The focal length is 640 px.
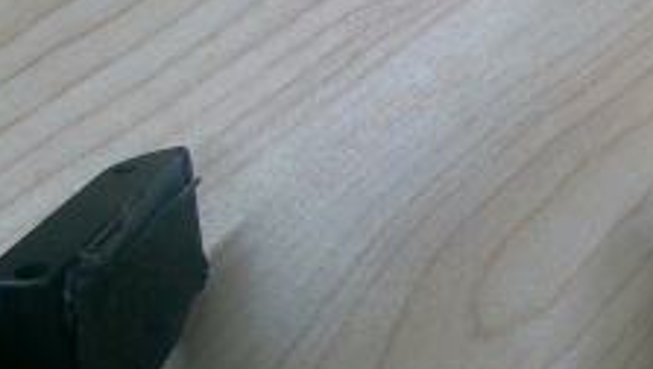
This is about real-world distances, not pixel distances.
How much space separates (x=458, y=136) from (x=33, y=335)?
72mm

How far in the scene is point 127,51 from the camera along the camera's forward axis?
0.12 meters

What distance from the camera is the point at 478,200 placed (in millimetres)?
104

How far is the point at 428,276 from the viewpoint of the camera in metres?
0.10

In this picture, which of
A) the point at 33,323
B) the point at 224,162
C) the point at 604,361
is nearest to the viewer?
the point at 33,323

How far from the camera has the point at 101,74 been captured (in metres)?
0.12

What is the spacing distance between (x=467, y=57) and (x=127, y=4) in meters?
0.07

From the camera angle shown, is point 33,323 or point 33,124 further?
point 33,124

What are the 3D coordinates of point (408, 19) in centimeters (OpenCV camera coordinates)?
(1.6, -3.2, 12.1)

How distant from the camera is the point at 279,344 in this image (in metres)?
0.10

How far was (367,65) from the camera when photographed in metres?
0.12

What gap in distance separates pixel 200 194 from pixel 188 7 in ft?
0.13

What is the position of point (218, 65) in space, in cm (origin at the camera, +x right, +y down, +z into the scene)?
(-2.0, -2.2, 12.0)

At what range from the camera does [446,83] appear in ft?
0.38

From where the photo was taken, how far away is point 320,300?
0.10 m

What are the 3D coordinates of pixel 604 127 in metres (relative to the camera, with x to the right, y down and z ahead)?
(0.049, -0.010, 0.107)

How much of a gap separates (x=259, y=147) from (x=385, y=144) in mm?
22

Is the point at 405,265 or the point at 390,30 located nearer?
the point at 405,265

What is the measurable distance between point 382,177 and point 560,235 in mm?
31

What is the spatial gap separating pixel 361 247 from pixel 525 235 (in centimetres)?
2.7

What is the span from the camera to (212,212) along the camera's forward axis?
0.11 m

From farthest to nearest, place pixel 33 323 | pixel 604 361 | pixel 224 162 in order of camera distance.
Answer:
pixel 224 162
pixel 604 361
pixel 33 323
